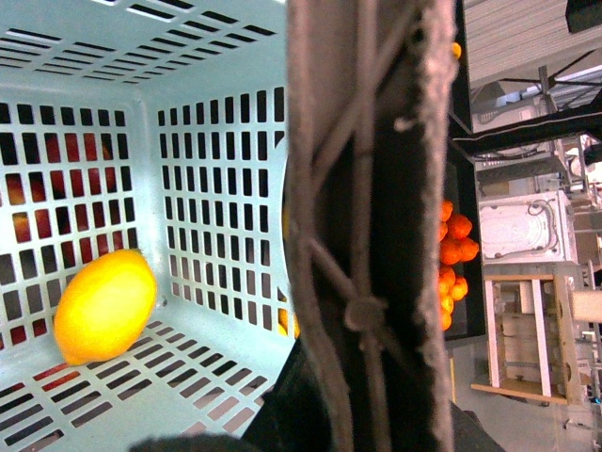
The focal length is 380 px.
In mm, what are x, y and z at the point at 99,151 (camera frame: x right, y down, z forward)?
(-161, -63, 299)

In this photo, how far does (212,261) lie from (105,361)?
0.368 ft

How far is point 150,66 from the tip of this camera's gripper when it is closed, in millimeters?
209

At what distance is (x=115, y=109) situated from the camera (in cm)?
30.3

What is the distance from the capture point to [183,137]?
0.996 ft

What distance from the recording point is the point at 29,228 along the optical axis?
26.9 cm

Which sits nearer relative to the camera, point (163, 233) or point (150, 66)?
point (150, 66)

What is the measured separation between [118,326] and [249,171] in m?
0.151

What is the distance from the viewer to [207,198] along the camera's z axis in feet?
1.003

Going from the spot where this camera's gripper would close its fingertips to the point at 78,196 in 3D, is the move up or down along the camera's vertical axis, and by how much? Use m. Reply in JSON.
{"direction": "up", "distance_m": 0.045}

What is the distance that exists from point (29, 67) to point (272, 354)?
0.826 feet

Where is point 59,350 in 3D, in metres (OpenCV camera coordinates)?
(-0.190, 0.095, 0.293)

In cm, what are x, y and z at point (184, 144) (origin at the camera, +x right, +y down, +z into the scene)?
(-9.4, -7.0, 30.4)

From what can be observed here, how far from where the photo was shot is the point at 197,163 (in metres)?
0.303

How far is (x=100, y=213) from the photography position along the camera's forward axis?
12.16 inches

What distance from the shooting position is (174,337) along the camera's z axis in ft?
1.056

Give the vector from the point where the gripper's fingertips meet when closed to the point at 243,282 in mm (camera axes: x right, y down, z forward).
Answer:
(-57, 23, 204)

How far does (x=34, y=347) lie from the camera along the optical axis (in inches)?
11.18

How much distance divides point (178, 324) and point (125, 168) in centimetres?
14.4

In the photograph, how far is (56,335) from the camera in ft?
0.886

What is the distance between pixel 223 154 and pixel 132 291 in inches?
4.94

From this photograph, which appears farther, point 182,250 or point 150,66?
point 182,250

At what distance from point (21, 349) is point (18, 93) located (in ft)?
0.604
